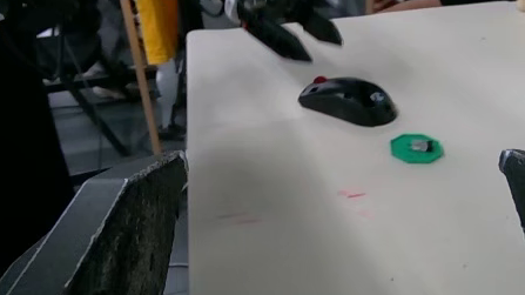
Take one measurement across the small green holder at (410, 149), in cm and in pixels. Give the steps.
Real size ~ 4.5 cm
Edge pixels: (391, 149), (442, 149)
Apparent size = 442 - 391 = 51 px
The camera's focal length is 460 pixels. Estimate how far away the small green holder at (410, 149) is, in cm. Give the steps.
Distance from the camera = focal length * real size / apparent size = 460 * 4.5 / 51 = 40.6 cm
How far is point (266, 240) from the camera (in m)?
0.33
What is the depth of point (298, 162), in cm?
41.9
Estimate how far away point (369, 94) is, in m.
0.48
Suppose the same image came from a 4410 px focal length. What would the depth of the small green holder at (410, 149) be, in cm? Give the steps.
Distance from the camera = focal length * real size / apparent size = 4410 * 4.5 / 51 = 389.1 cm
